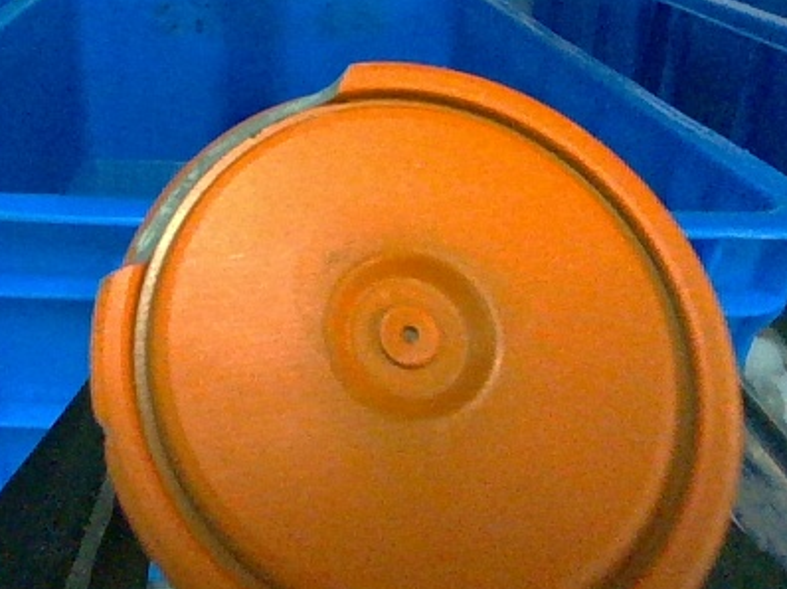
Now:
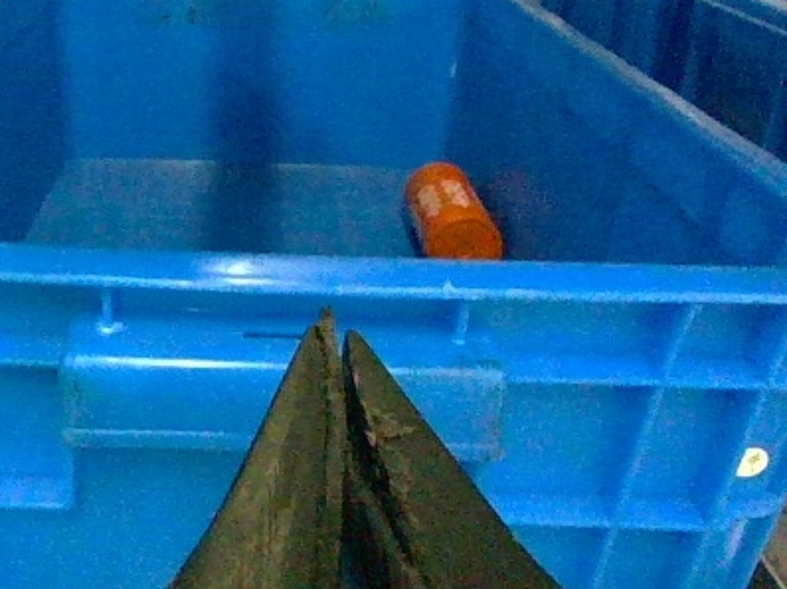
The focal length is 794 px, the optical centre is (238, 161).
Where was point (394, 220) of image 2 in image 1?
hidden
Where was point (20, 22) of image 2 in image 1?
[44, 31]
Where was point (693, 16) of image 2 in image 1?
[669, 22]
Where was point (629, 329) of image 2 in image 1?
hidden
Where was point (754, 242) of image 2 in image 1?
[695, 204]
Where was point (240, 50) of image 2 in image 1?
[246, 57]
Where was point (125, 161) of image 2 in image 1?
[139, 162]
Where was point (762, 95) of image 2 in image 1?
[731, 93]
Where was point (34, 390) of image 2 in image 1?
[79, 322]
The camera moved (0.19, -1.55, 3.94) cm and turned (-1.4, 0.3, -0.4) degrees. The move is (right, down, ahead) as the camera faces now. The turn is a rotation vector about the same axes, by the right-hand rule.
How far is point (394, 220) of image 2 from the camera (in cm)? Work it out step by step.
Match in image 1: hidden, so can't triangulate
Depth ~ 55.4 cm
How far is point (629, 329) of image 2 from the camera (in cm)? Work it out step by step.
Match in image 1: hidden, so can't triangulate
Depth ~ 18.6 cm
